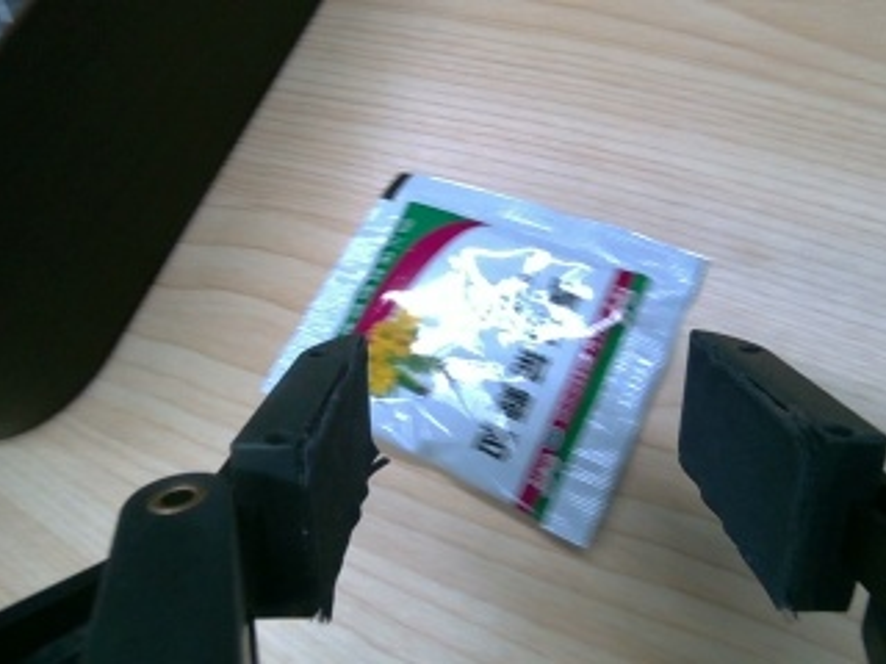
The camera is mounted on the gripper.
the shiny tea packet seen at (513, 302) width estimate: 8 centimetres
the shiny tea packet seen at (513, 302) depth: 14 centimetres
